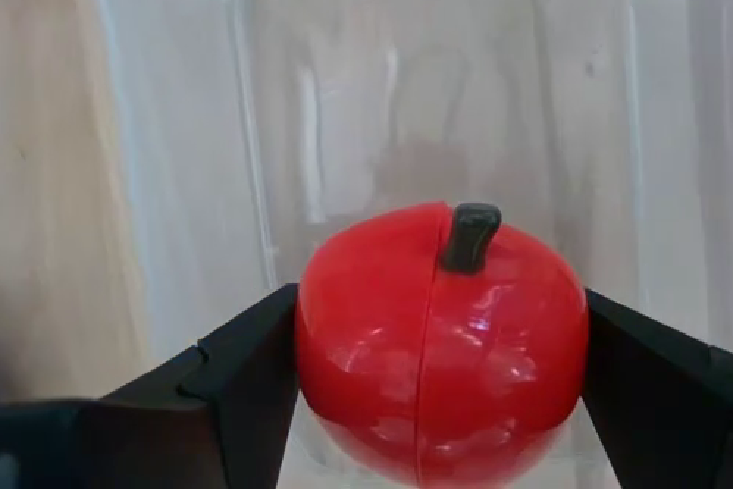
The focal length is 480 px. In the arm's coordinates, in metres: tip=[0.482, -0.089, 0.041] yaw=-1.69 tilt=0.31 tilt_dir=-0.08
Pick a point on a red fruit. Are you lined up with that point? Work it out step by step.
Red fruit: pixel (444, 322)
Spot straight below the gripper: (444, 312)
Error right in the image ≈ -0.002 m
Error up in the image ≈ 0.005 m, after correcting for the viewing angle (in raw pixels, the point is below the landing spot)
Image right, in the arm's axes = (cos(yaw), sin(yaw)) = (cos(-1.69), sin(-1.69)) = (-0.119, -0.993)
Image up, in the arm's axes = (-sin(yaw), cos(yaw)) = (0.993, -0.119)
Move = error right * image right + error up * image up = -0.002 * (-0.119, -0.993) + 0.005 * (0.993, -0.119) = (0.005, 0.001) m
New position = tip + move = (0.482, -0.089) + (0.005, 0.001) = (0.487, -0.088) m
Length of the move = sqrt(0.005^2 + 0.001^2) = 0.005 m
Lined up (within 0.02 m)? 0.005 < 0.02, so yes
